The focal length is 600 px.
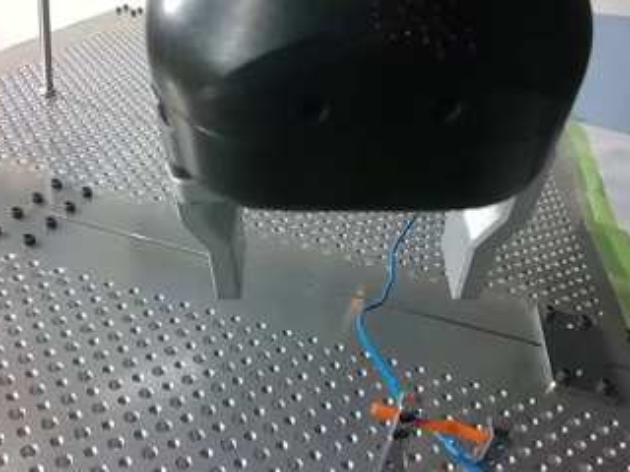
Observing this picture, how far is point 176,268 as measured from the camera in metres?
0.480

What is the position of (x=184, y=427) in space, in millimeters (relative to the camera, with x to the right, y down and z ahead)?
(-78, 114, 350)

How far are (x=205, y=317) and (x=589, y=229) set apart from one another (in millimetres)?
470

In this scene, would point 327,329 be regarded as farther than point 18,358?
Yes

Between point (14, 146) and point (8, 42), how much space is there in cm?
131.7

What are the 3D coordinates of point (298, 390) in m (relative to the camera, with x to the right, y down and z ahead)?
(-0.011, 0.102, 0.392)

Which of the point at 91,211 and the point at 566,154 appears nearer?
the point at 91,211

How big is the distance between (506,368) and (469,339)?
3.6cm

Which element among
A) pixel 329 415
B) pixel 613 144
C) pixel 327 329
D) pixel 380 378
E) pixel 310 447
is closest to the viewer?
pixel 310 447

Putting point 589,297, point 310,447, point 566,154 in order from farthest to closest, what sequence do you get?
point 566,154
point 589,297
point 310,447

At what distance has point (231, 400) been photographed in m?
0.375

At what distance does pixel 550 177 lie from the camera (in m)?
0.801

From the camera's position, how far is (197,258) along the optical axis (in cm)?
49.8

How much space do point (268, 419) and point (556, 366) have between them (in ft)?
0.755

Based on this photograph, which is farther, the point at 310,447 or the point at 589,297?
the point at 589,297

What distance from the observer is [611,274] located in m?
0.610

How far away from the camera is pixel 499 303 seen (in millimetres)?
526

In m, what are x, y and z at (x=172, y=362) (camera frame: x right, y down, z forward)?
(-0.095, 0.084, 0.392)

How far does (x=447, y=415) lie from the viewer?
1.309 ft

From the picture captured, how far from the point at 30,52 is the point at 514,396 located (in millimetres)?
770

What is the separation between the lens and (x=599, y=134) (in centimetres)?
101.9

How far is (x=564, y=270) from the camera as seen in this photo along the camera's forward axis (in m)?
0.597

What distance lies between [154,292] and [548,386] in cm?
30.2
